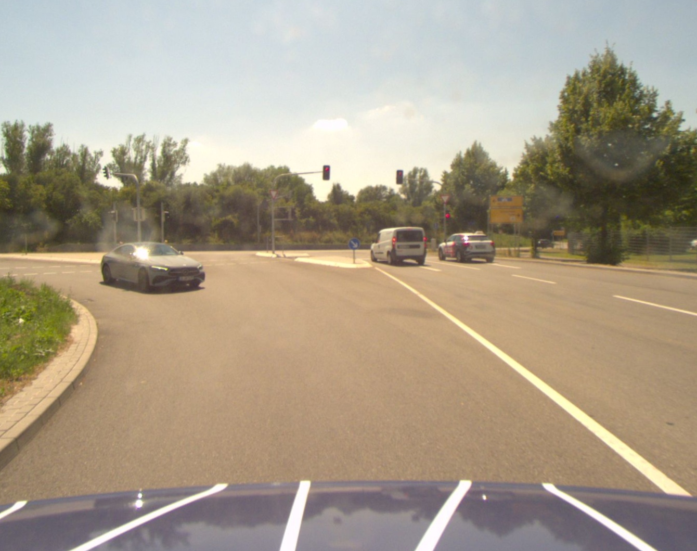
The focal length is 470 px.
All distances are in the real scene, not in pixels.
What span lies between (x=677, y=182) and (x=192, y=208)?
154 feet

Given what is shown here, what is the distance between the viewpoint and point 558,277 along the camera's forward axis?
16.4 meters

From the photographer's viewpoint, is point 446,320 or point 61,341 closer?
point 61,341

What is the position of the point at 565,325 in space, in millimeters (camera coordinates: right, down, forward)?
(3601, 814, 8437)

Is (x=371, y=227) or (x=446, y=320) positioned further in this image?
(x=371, y=227)

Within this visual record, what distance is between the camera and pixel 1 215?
4116 cm

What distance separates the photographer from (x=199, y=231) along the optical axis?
181 ft

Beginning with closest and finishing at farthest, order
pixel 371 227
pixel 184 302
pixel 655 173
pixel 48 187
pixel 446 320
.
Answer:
1. pixel 446 320
2. pixel 184 302
3. pixel 655 173
4. pixel 48 187
5. pixel 371 227

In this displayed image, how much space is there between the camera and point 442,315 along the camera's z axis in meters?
9.71

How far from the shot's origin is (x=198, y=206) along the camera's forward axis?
182 ft

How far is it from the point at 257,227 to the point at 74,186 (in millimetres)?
22386

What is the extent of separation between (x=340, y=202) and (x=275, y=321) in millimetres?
67929

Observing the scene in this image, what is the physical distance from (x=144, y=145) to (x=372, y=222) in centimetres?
3617

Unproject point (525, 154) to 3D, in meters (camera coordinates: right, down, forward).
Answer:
(8.72, -6.12, 24.26)

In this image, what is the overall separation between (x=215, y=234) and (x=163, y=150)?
65.0 ft

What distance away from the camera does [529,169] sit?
25913mm

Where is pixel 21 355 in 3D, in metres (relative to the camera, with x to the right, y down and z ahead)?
(-4.73, 1.14, 6.48)

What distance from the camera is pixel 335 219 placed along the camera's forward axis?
71.7m

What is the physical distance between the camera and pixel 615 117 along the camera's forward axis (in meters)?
20.6

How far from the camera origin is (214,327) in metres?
9.21

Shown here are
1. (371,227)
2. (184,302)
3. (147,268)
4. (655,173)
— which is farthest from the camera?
(371,227)

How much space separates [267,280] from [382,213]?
6033cm

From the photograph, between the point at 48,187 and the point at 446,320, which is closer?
the point at 446,320
